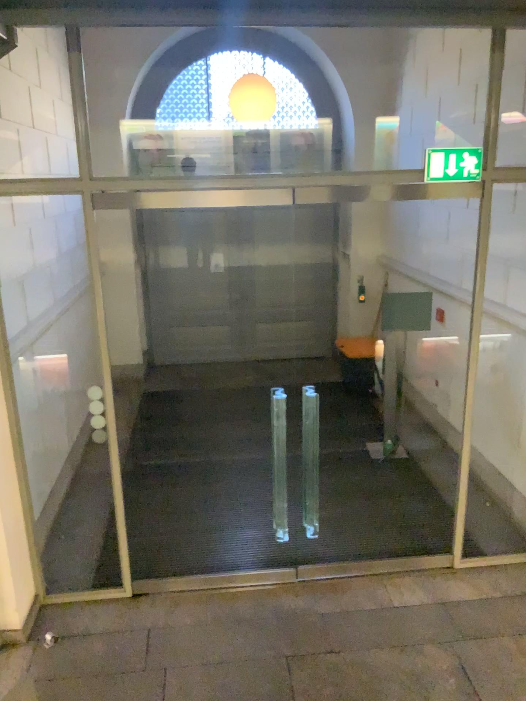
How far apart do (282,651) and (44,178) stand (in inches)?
133

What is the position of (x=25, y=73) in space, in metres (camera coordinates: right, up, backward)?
(-1.89, 2.15, -4.70)

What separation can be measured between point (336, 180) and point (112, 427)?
2205 mm

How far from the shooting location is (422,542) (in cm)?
484

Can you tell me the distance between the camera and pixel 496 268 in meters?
4.33

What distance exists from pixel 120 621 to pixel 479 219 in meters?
3.67

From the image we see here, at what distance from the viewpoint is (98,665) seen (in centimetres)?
369

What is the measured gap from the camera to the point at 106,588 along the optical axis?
4344 millimetres

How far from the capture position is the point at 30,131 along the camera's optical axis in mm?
4793

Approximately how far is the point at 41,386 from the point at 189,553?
1.85 metres

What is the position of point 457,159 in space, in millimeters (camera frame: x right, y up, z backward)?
(1245, 1172, -3744)

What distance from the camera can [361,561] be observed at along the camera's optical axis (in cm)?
465

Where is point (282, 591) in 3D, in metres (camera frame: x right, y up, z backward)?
(0.15, -1.83, -4.33)

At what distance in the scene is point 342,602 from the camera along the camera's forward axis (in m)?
4.21

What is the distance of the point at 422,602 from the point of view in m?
4.19

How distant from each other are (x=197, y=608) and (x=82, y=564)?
103 cm

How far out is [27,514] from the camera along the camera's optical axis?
4.02m

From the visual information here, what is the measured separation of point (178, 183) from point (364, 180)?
120 cm
